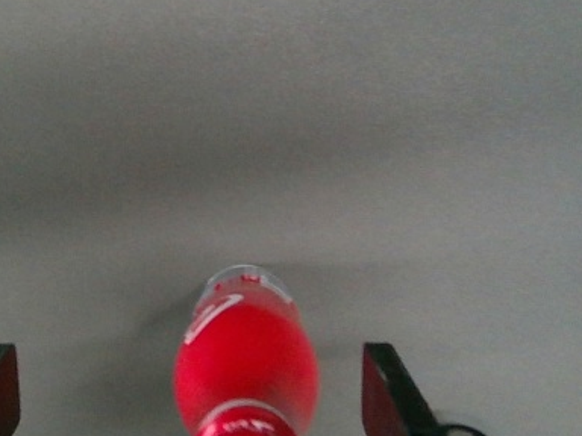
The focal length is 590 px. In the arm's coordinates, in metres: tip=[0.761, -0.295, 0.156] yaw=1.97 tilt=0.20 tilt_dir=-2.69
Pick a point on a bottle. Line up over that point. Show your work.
Bottle: pixel (246, 373)
Going straight down, the gripper lands at: (195, 316)
Offset right in the image ≈ 0.016 m
Offset up in the image ≈ -0.008 m
Image right, in the arm's axes = (cos(yaw), sin(yaw)) = (cos(1.97), sin(1.97)) = (-0.389, 0.921)
Image up, in the arm's axes = (-sin(yaw), cos(yaw)) = (-0.921, -0.389)
Move = offset right * image right + offset up * image up = 0.016 * (-0.389, 0.921) + (-0.008) * (-0.921, -0.389) = (0.001, 0.018) m
Target = tip + move = (0.761, -0.295) + (0.001, 0.018) = (0.762, -0.277) m
Distance to move = sqrt(0.001^2 + 0.018^2) = 0.018 m
Already lined up (within 0.02 m)? 0.018 < 0.02, so yes
